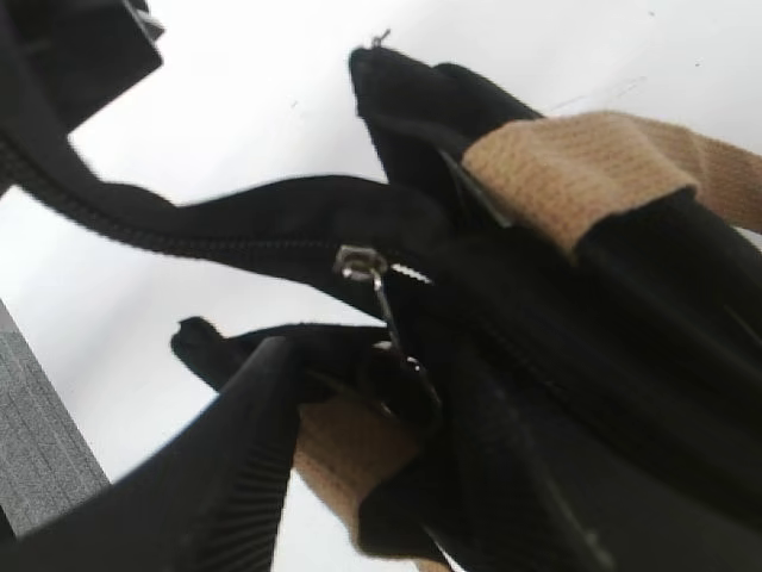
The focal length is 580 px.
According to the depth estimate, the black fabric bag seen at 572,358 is 95 mm from the camera.
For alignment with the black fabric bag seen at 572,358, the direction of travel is right.
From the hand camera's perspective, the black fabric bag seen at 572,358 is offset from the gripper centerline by 20 mm up.
